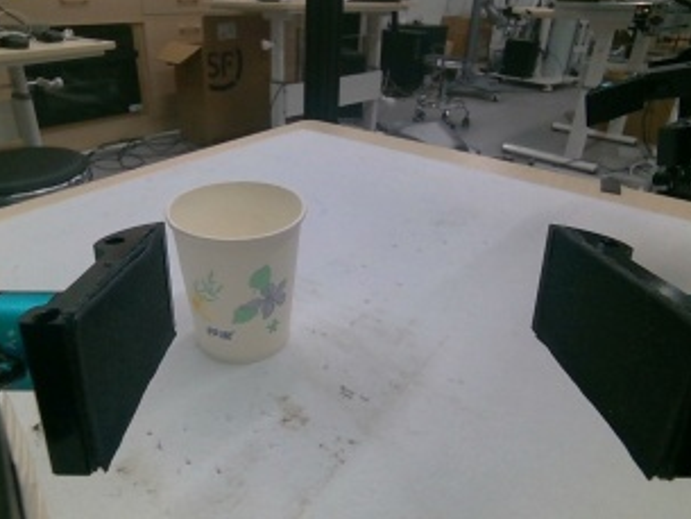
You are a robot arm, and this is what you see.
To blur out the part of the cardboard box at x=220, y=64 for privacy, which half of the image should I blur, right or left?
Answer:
left
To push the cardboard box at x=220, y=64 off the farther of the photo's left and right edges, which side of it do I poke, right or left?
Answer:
left
